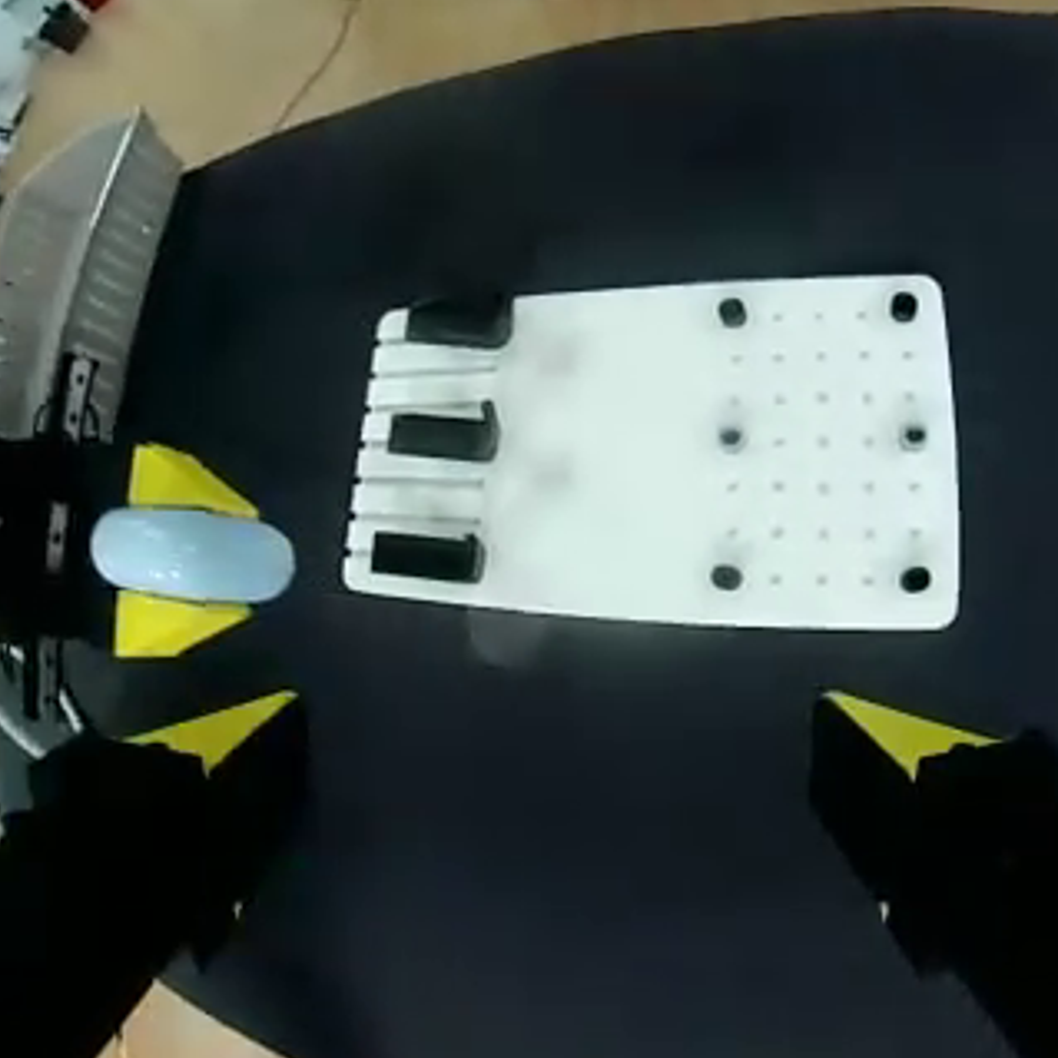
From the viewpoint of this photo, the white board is 31.1 cm away.
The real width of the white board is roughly 15.5 cm.
